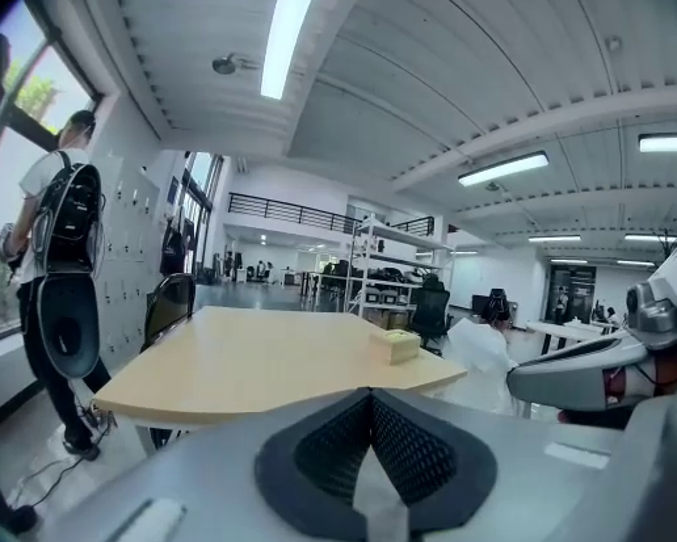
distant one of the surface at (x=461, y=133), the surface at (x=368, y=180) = The surface at (x=368, y=180).
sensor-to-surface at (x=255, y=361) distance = 0.52 metres.
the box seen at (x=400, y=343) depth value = 0.58 metres.
